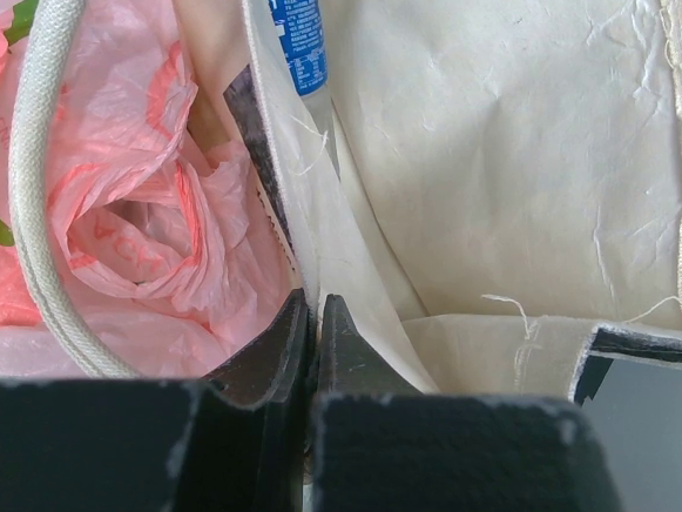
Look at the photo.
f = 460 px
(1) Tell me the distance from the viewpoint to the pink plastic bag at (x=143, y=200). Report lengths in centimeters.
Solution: 28.1 cm
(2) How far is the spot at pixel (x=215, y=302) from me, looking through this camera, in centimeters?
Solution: 31.3 cm
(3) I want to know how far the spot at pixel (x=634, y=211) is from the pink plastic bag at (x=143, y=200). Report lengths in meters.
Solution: 0.287 m
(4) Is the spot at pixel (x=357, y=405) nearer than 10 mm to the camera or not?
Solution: no
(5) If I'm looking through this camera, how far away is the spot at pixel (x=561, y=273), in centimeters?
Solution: 29.8 cm
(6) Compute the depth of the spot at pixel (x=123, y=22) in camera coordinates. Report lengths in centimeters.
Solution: 25.2 cm
